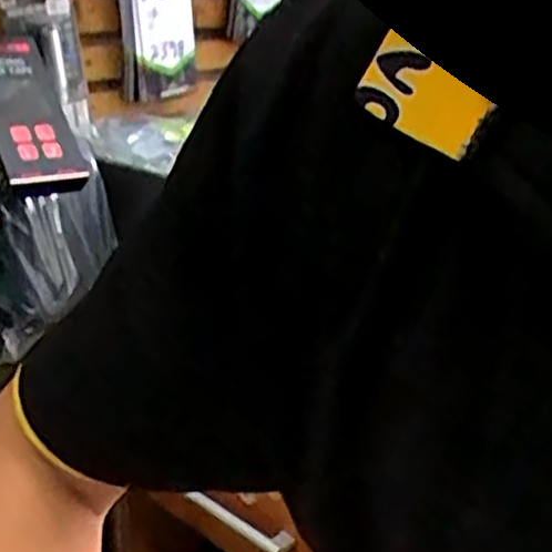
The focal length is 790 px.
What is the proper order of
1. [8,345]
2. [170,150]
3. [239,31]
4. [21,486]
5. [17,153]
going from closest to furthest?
1. [21,486]
2. [17,153]
3. [8,345]
4. [170,150]
5. [239,31]

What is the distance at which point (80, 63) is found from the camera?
1.066 metres

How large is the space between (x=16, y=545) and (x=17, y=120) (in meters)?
0.654

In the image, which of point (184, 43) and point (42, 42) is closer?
point (42, 42)

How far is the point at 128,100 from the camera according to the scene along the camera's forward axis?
3.708 ft

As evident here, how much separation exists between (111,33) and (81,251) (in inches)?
13.00

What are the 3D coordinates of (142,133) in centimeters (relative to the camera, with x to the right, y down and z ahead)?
(-18.1, -19.3, 106.5)

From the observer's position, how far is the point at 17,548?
0.350 m

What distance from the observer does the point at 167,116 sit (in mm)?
1126

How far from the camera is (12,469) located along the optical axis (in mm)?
365

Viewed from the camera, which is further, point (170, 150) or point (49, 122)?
point (170, 150)

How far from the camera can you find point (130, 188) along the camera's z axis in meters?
1.027

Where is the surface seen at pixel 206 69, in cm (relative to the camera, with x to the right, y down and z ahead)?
(-10.6, -31.4, 120.2)

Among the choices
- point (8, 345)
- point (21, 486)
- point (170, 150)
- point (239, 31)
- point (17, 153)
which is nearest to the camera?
point (21, 486)

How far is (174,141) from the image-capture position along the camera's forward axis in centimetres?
109.4

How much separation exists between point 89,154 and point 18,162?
0.527 ft

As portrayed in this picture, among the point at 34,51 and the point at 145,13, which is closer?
the point at 34,51

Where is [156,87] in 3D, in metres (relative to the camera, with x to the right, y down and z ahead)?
(-0.173, -0.274, 1.143)

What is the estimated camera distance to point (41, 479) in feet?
1.217

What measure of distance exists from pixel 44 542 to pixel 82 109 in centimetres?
80.3

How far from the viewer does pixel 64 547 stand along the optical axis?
364 mm

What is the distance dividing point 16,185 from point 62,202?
115mm

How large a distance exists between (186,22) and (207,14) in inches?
2.03
